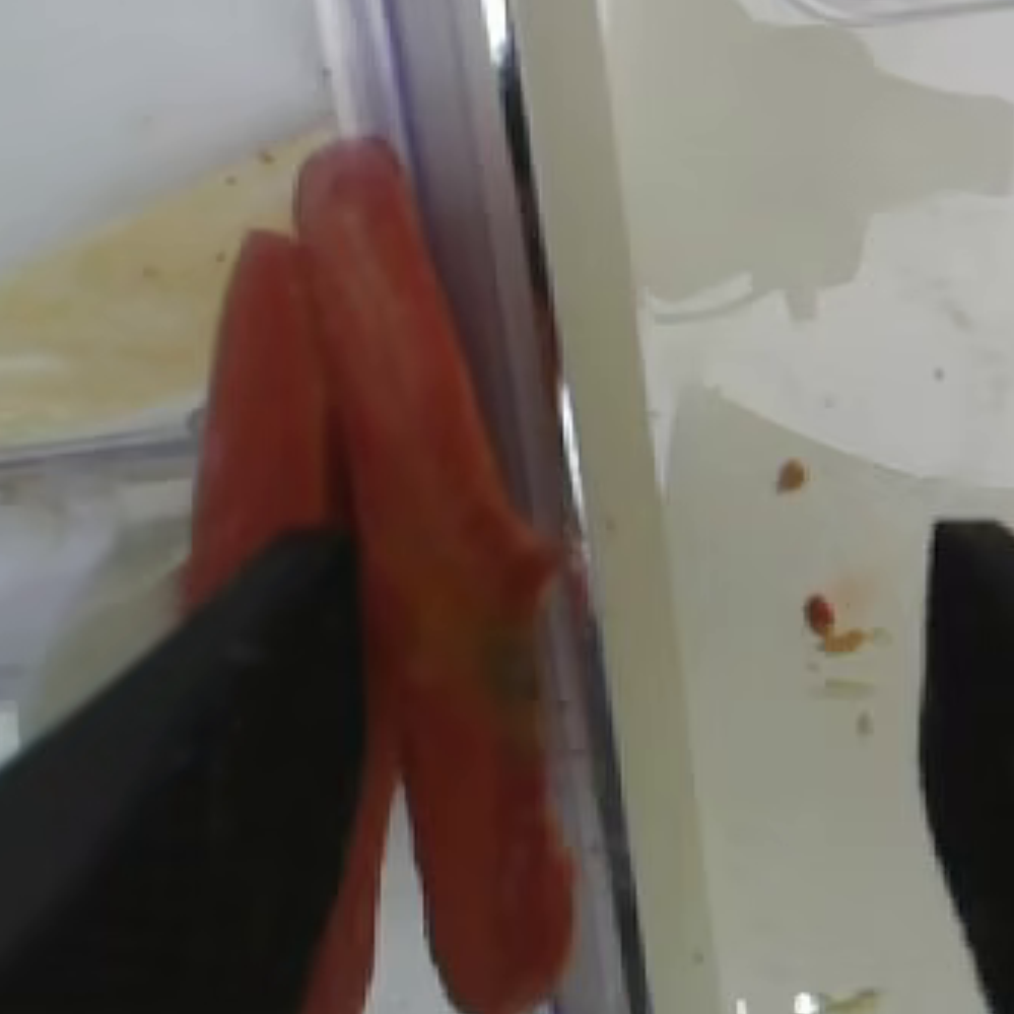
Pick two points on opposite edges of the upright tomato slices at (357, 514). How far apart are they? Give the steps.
Actual size ≈ 8.3 cm
Opposite edges: (295, 192), (451, 1000)
Size in pixels = √((451 - 295)² + (1000 - 192)²) = 823 px
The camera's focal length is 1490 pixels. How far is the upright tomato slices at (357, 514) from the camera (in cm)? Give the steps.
Distance from the camera = focal length × actual size / size in pixels = 1490 × 8.3 / 823 = 15.0 cm
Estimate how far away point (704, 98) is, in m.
0.174
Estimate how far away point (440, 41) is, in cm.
17.3
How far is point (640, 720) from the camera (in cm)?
19.7
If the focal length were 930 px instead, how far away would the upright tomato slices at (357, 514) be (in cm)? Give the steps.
Distance from the camera = focal length × actual size / size in pixels = 930 × 8.3 / 823 = 9.4 cm
